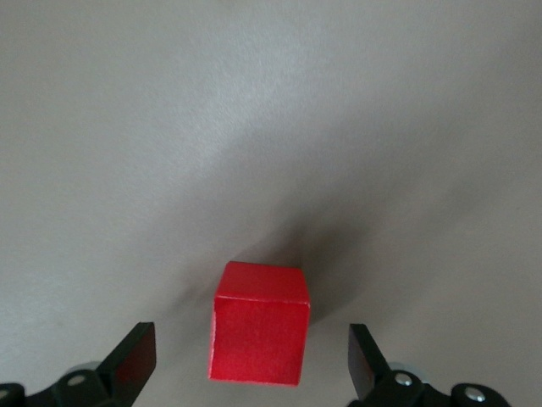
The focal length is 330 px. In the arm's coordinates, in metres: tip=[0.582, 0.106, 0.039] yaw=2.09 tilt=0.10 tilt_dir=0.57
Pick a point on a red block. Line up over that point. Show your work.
Red block: pixel (258, 324)
Going straight down, the gripper lands at: (253, 331)
Error right in the image ≈ 0.004 m
Error up in the image ≈ 0.011 m
Image right, in the arm's axes = (cos(yaw), sin(yaw)) = (cos(2.09), sin(2.09)) = (-0.496, 0.868)
Image up, in the arm's axes = (-sin(yaw), cos(yaw)) = (-0.868, -0.496)
Move = error right × image right + error up × image up = 0.004 × (-0.496, 0.868) + 0.011 × (-0.868, -0.496) = (-0.012, -0.002) m
New position = tip + move = (0.582, 0.106) + (-0.012, -0.002) = (0.570, 0.104) m
Length of the move = √((-0.012)² + (-0.002)²) = 0.012 m
Already lined up (within 0.02 m)? 0.012 < 0.02, so yes
